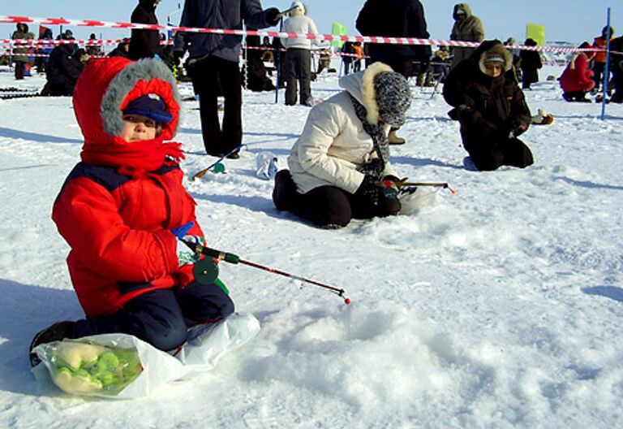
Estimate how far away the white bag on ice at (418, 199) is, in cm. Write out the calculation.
Edge pixels: (399, 211), (438, 196)
Actual size ≈ 26.1 cm
Size in the image = sqrt((438 - 399)^2 + (211 - 196)^2) = 42 px
Focal length ≈ 630 px
Distance from the camera = focal length * actual size / size in the image = 630 * 26.1 / 42 = 391.5 cm
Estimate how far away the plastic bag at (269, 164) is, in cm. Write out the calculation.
Edge pixels: (267, 152), (267, 180)
Actual size ≈ 21.2 cm
Size in the image = 180 - 152 = 28 px
Distance from the camera = focal length * actual size / size in the image = 630 * 21.2 / 28 = 477.0 cm
